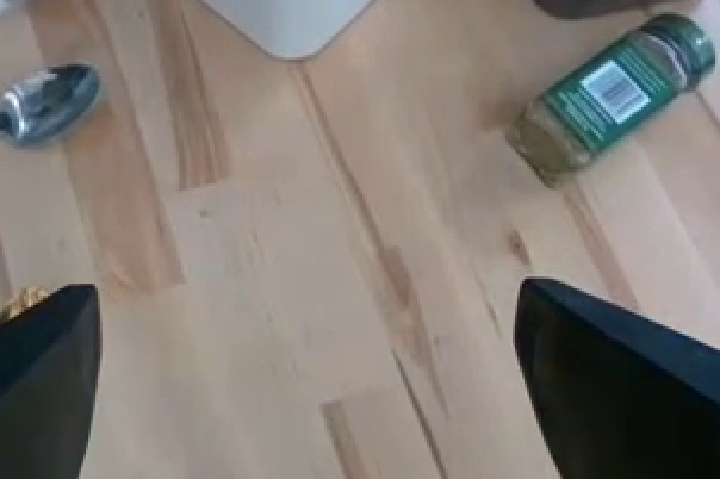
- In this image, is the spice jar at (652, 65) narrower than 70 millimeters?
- Yes
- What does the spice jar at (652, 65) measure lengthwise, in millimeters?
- About 115 millimeters
